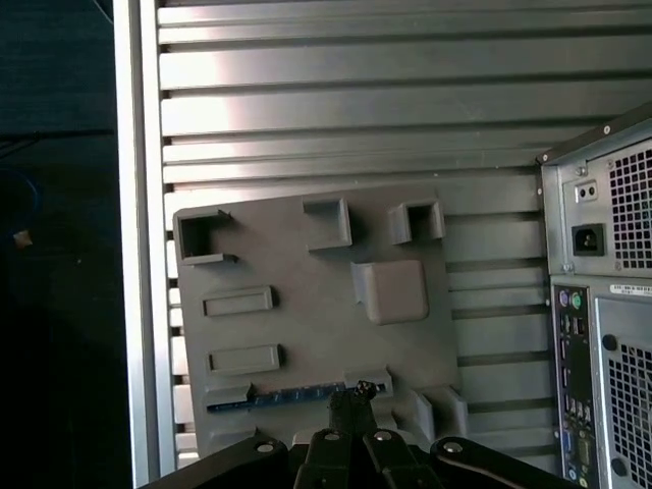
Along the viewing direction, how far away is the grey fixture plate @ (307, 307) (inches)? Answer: Estimated at 12.9 in.
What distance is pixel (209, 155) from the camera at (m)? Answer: Maybe 0.337 m.
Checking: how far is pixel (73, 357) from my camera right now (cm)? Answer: 112.5 cm, roughly.
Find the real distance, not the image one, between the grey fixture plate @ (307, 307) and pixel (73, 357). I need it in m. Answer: My estimate is 1.086 m.
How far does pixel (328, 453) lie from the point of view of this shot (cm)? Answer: I'd estimate 10.1 cm.
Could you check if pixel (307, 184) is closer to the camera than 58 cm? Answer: yes
